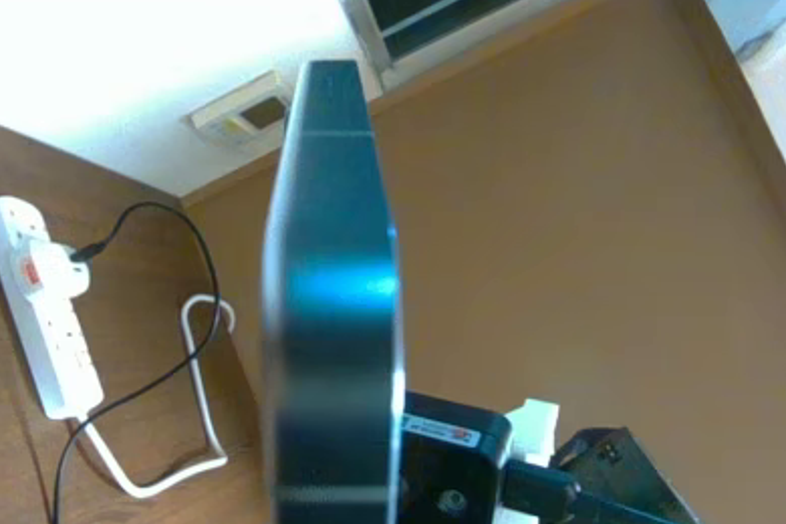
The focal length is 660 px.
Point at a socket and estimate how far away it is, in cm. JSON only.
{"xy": [41, 277], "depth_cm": 55.2}
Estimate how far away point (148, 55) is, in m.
0.649
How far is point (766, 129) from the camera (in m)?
0.782
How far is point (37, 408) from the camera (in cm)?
55.6
